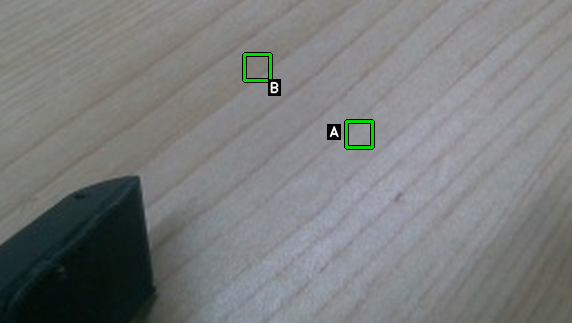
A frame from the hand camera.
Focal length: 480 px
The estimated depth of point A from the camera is 10.9 cm.
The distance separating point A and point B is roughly 3.1 cm.
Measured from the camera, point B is 11.9 cm away.
